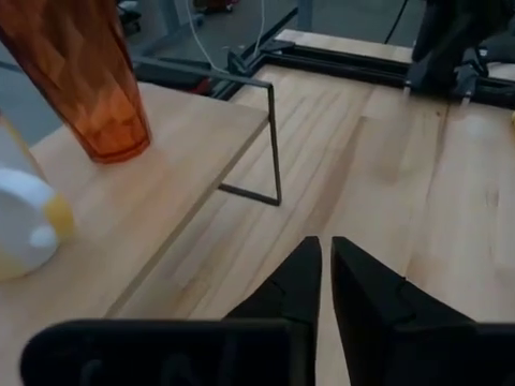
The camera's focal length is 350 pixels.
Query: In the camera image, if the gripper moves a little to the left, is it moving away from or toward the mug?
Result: toward
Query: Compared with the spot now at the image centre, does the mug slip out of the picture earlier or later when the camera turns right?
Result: earlier
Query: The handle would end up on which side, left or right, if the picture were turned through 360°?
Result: left
